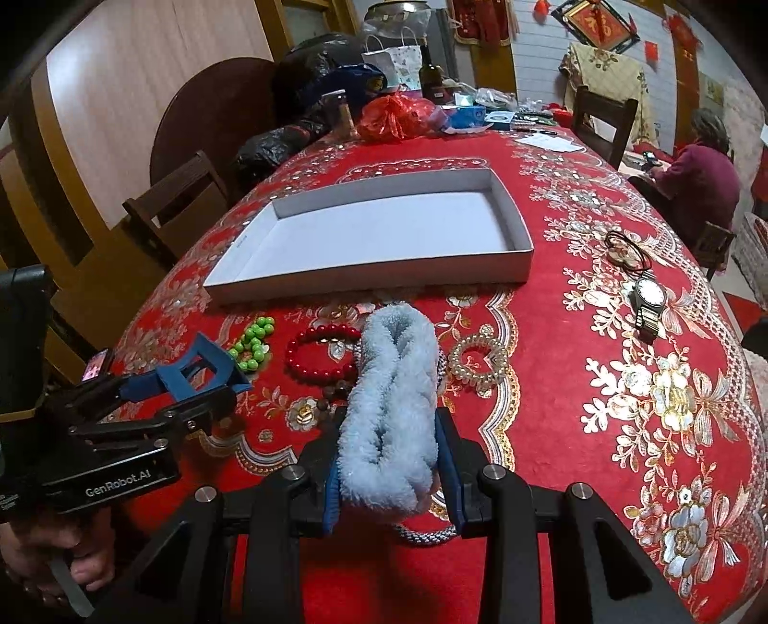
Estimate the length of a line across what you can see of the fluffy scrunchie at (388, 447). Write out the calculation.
Real size ≈ 3.1 cm
Opposite edges: (347, 408), (434, 409)
Apparent size = √((434 - 347)² + (409 - 408)²) = 87 px
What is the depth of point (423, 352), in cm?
11.5
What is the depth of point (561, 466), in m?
0.139
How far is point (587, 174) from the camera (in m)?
0.373
